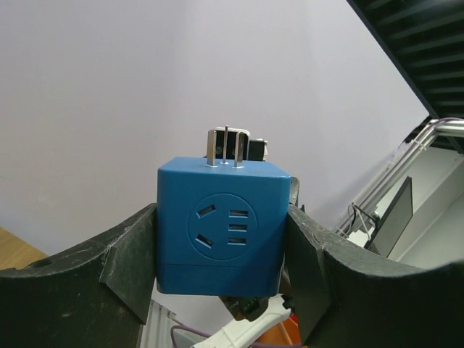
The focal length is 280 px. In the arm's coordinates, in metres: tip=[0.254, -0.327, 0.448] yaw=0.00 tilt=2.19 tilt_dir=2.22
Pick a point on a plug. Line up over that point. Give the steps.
Plug: at (222, 208)
Spot straight below the gripper: (222, 208)
Offset right in the picture ≈ -0.001 m
Offset up in the picture ≈ -0.022 m
Picture right, in the arm's axes = (cos(yaw), sin(yaw)) = (cos(0.00), sin(0.00)) = (1.000, 0.000)
Picture up, in the arm's axes = (-sin(yaw), cos(yaw)) = (0.000, 1.000)
Move = offset right × picture right + offset up × picture up = -0.001 × (1.000, 0.000) + (-0.022) × (0.000, 1.000) = (-0.001, -0.022) m
New position = tip + move = (0.254, -0.327) + (-0.001, -0.022) = (0.253, -0.349) m
Distance to move = √((-0.001)² + (-0.022)²) = 0.022 m
Lined up before moving (within 0.02 m)? 0.022 ≥ 0.02, so no
